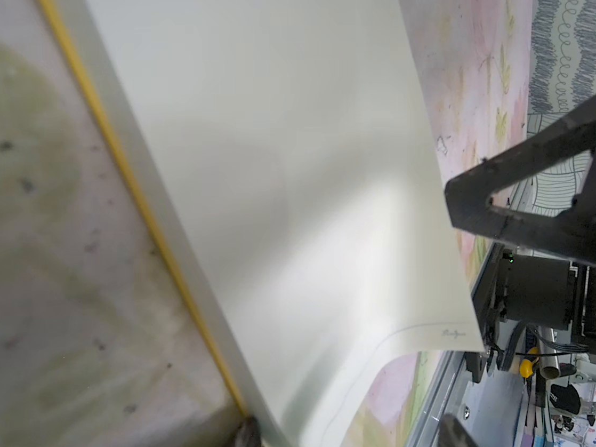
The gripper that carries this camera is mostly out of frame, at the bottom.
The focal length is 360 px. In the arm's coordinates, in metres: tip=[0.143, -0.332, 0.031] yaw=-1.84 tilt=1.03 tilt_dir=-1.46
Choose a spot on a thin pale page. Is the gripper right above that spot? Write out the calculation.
Thin pale page: pixel (257, 44)
Spot straight below the gripper: (306, 419)
Error right in the image ≈ -0.017 m
Error up in the image ≈ 0.090 m
Image right, in the arm's axes = (cos(yaw), sin(yaw)) = (cos(-1.84), sin(-1.84)) = (-0.266, -0.964)
Image up, in the arm's axes = (-sin(yaw), cos(yaw)) = (0.964, -0.266)
Move = error right × image right + error up × image up = -0.017 × (-0.266, -0.964) + 0.090 × (0.964, -0.266) = (0.091, -0.008) m
Target = tip + move = (0.143, -0.332) + (0.091, -0.008) = (0.234, -0.340) m
Length of the move = √(0.091² + (-0.008)²) = 0.091 m
Lined up (within 0.02 m)? 0.091 ≥ 0.02, so no
